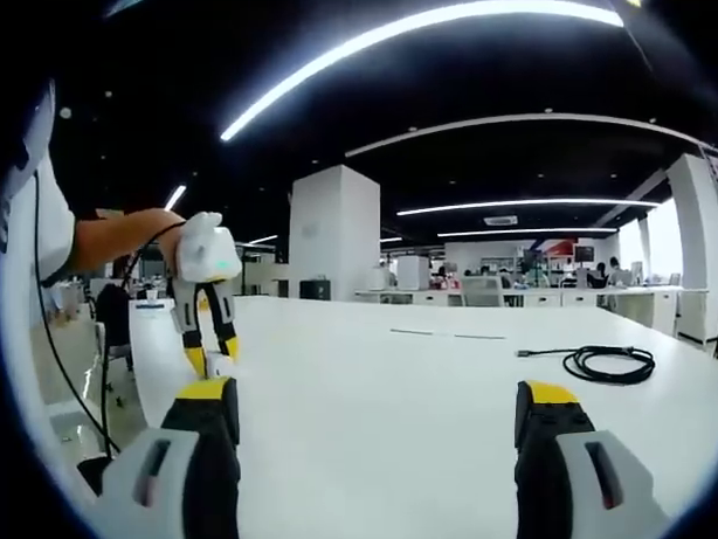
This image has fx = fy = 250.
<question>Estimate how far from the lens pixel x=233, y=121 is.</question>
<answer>210.2cm</answer>
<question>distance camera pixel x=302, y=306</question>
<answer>121.4cm</answer>
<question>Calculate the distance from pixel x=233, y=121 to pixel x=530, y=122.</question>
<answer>349.9cm</answer>
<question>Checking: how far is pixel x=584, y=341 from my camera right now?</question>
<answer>33.3cm</answer>
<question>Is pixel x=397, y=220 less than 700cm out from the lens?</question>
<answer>yes</answer>
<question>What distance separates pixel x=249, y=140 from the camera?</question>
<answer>283.7cm</answer>
